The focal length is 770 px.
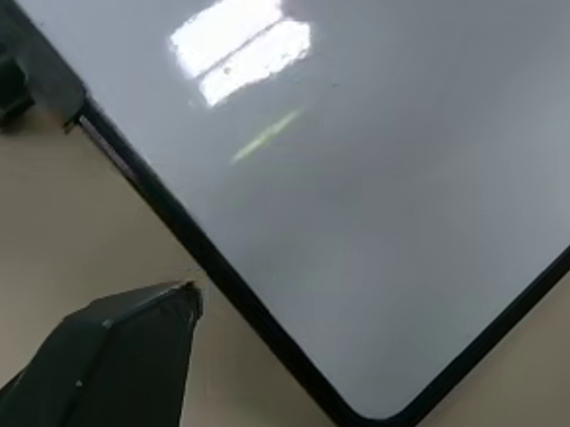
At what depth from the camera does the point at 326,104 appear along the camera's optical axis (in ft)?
0.513

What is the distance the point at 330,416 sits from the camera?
0.484ft

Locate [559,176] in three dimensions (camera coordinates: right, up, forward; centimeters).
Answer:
(6.1, 0.8, 16.6)

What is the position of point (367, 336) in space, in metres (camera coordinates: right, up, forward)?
(0.017, -0.025, 0.152)

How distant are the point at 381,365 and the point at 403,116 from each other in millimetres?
52

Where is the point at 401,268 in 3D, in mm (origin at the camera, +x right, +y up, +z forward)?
(24, -11, 157)

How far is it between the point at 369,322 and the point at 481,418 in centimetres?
2.9

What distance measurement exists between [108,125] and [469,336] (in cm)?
8.1

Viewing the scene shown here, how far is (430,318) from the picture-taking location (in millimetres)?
155

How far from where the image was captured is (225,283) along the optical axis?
146mm

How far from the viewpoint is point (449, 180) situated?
16.1 centimetres

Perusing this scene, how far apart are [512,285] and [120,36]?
0.303 feet

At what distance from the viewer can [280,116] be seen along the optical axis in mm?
154

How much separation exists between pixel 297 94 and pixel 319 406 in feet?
0.202

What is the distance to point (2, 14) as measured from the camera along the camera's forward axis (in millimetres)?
145

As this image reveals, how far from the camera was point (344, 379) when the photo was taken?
149 millimetres

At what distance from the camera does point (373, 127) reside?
15.8cm

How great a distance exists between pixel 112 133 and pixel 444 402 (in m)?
0.082
